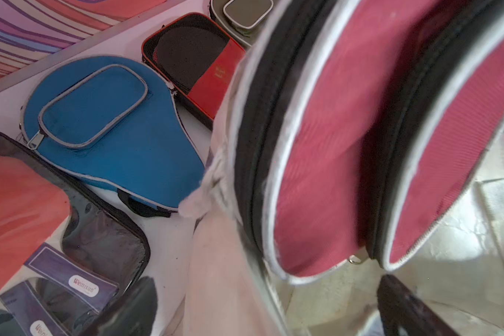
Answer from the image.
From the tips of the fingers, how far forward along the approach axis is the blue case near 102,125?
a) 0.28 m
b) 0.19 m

a)

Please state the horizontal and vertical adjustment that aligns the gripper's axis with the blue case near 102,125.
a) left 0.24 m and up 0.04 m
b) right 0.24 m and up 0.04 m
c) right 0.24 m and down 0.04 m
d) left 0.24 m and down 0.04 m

d)

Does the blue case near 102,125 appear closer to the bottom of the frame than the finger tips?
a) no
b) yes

a)

